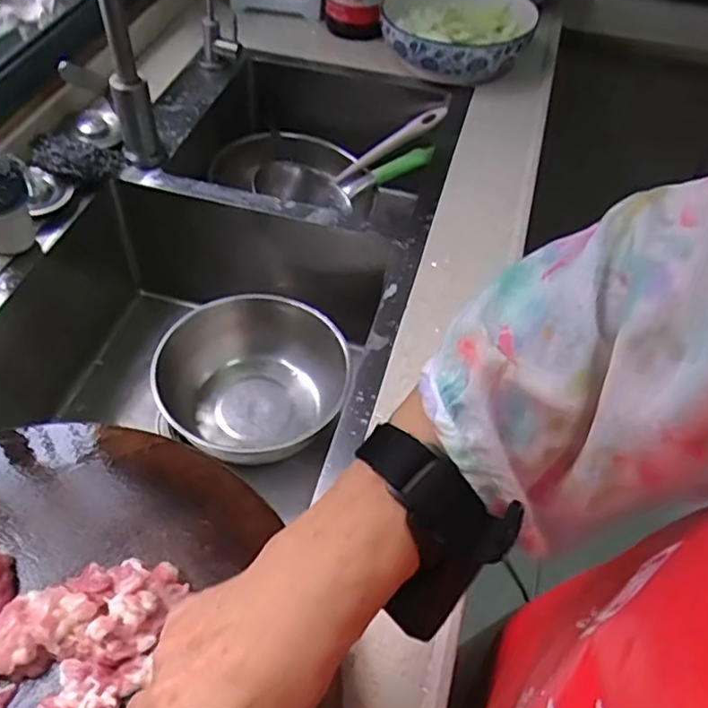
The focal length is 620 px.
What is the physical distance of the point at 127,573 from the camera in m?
0.379

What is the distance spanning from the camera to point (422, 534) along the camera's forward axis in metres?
0.259

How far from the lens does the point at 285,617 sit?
253 mm

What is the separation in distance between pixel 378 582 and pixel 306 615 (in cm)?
3.3

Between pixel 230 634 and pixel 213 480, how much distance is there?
206 millimetres

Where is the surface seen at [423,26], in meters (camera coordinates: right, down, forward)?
(0.109, -0.528, 1.058)

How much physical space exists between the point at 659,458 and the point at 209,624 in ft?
0.640

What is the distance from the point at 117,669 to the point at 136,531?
0.310ft

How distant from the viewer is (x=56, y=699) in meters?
0.336

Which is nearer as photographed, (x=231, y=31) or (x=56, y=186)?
(x=56, y=186)

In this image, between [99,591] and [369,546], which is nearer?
[369,546]

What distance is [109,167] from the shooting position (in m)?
0.778

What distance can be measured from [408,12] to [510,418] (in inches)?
38.95

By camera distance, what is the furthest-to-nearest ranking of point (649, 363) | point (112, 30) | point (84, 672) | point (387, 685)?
1. point (112, 30)
2. point (387, 685)
3. point (84, 672)
4. point (649, 363)

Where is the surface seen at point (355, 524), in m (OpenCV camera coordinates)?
(0.000, 0.072, 0.261)

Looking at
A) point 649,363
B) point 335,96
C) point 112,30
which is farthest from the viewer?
point 335,96

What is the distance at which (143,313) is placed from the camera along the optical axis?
849mm

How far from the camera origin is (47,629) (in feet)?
1.154

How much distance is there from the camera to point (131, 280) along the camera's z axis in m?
0.866

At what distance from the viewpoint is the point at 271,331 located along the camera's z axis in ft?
2.635

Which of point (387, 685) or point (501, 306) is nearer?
point (501, 306)

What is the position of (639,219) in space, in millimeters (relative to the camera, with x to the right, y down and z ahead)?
(112, -53, 260)

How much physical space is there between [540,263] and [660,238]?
1.99 inches
